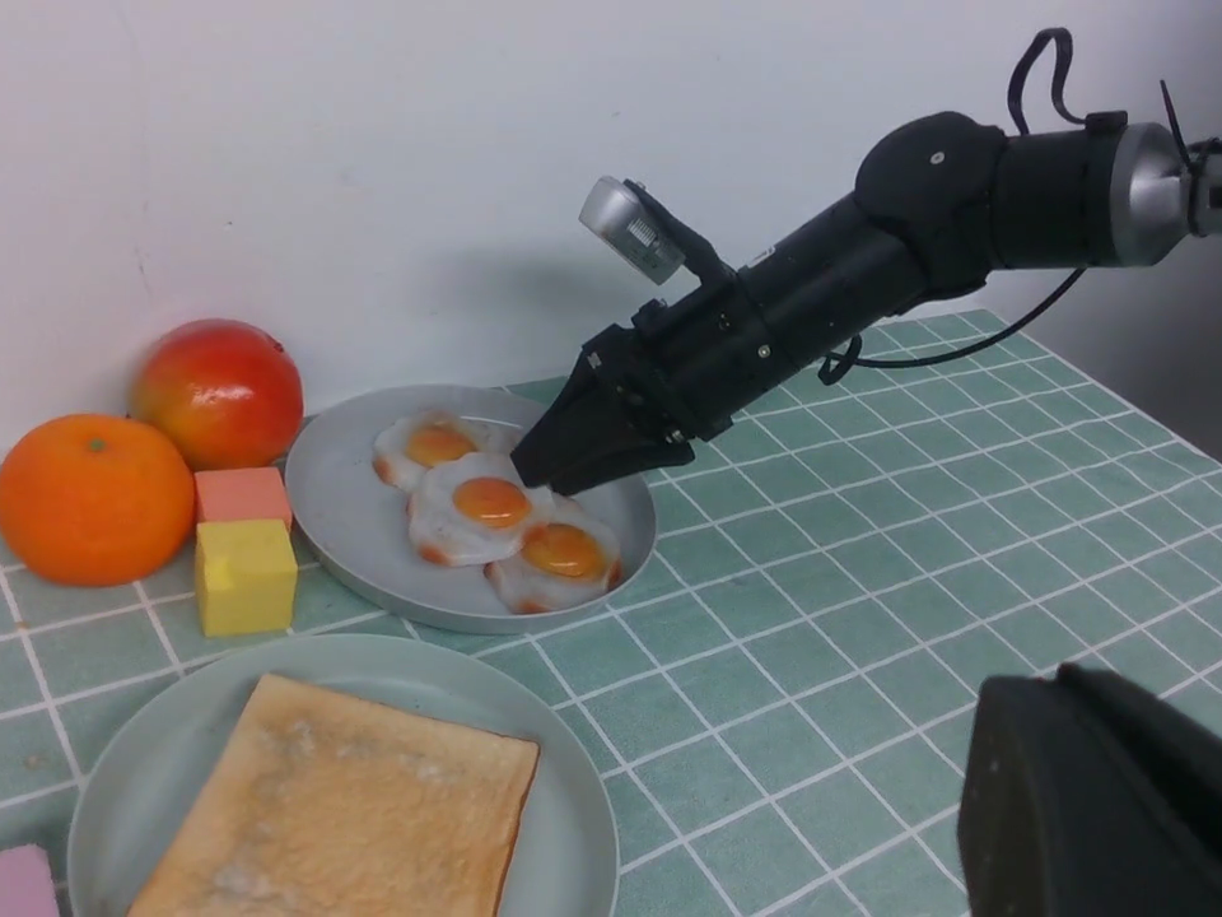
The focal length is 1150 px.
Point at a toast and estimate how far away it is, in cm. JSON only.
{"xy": [358, 806], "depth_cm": 41.2}
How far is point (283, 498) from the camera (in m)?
0.519
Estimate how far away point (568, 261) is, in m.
0.685
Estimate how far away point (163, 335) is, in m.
0.559
